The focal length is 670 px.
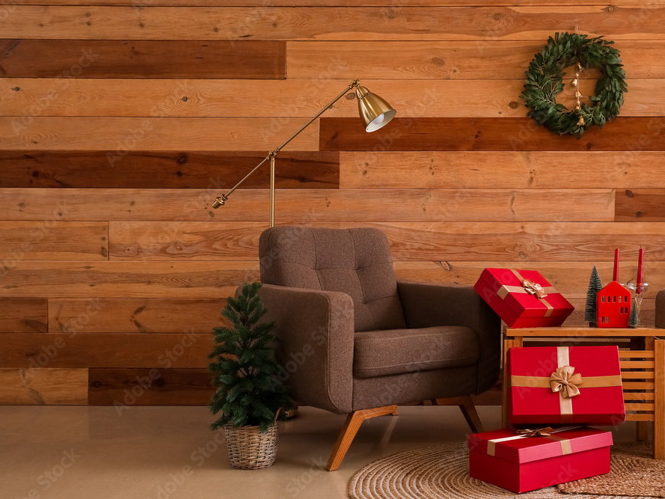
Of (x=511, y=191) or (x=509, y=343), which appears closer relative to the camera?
(x=509, y=343)

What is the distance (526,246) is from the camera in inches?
130

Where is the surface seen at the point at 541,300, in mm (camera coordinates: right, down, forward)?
(787, 192, 2504)

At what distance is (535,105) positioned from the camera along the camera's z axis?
3.23m

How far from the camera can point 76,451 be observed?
2.52 metres

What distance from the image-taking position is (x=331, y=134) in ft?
10.9

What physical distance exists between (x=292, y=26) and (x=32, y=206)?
1.55 metres

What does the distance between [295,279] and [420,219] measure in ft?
3.03

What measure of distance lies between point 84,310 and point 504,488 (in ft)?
7.17

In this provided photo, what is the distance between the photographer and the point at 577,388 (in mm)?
2229

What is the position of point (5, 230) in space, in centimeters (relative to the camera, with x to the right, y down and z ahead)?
(-160, -9, 330)

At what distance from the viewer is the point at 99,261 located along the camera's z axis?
10.9 feet

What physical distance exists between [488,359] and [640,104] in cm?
162

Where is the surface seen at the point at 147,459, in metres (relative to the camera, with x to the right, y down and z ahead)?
(-0.67, 0.76, 2.42)

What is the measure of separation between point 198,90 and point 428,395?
1875 millimetres

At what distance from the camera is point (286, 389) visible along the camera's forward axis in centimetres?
238

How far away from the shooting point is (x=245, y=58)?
3.31 m

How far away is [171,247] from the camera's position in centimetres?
331

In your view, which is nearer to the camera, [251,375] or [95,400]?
[251,375]

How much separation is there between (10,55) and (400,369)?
8.06 feet

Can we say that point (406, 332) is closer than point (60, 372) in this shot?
Yes
